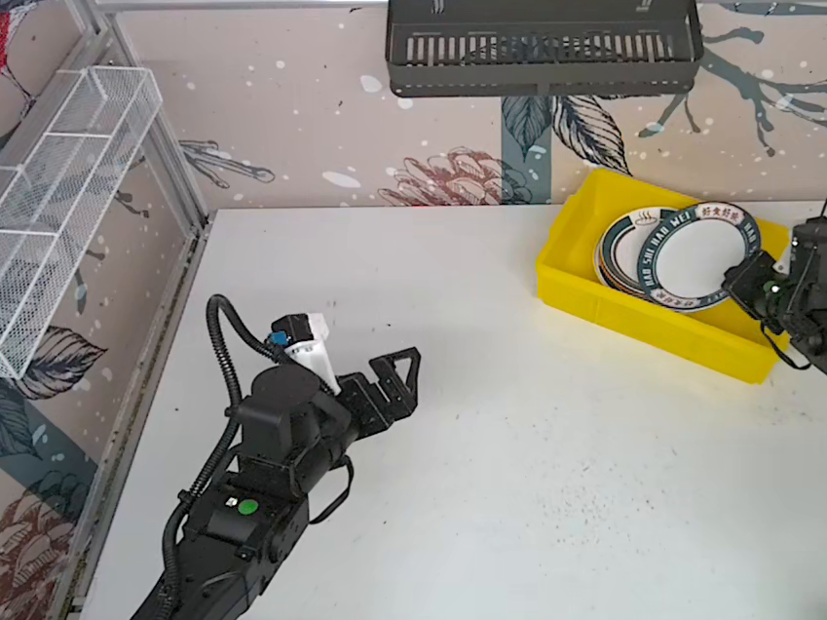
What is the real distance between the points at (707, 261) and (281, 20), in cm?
72.3
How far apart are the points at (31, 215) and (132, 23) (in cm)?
36.3
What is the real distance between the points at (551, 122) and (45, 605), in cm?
97.0
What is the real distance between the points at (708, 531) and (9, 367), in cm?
78.5
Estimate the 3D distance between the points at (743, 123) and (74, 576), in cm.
117.0
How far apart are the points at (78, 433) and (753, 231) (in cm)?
96.3
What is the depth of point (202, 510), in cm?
57.8
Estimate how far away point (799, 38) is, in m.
1.052
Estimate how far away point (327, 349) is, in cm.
72.7
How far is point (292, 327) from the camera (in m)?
0.707
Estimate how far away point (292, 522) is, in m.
0.594
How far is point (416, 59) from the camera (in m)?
0.963
